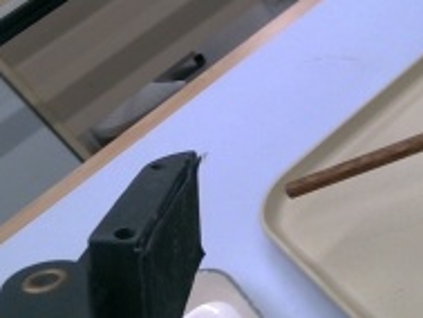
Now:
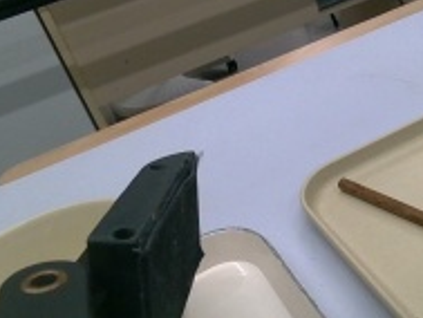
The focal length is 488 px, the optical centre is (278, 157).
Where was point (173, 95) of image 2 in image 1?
[150, 105]
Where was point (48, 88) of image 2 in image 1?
[21, 131]
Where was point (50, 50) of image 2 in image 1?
[11, 94]
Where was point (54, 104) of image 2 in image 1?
[31, 146]
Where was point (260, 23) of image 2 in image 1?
[214, 12]
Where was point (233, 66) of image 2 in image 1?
[201, 60]
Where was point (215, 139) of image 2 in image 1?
hidden
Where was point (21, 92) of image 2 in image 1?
out of view
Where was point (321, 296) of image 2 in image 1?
out of view
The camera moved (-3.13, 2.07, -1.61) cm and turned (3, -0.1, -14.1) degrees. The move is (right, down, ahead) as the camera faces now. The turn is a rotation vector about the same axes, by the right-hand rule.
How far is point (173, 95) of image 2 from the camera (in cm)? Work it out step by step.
Match in image 1: (150, 105)
Lens distortion: small
With the camera's turn undone = (150, 105) rotated by (-3, 0.1, 14.1) degrees = (165, 101)
Disparity in x = 165 - 173 = -8 px, too small to triangulate
Estimated depth ≈ 193.7 cm
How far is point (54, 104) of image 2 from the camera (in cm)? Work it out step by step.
Match in image 1: (31, 146)
Lens distortion: small
With the camera's turn undone = (31, 146) rotated by (-3, 0.1, 14.1) degrees = (40, 112)
Disparity in x = 40 - 54 = -14 px
Pixels from centre = 40 - 278 = -238 px
Depth = (focal length * move right - pixels from centre * move ahead) / disparity = (488 * (-3.13) - (-238) * (-1.61)) / (-14) = (-1527.44 - 383.18) / (-14) = -1910.62 / (-14) = 136.5 cm
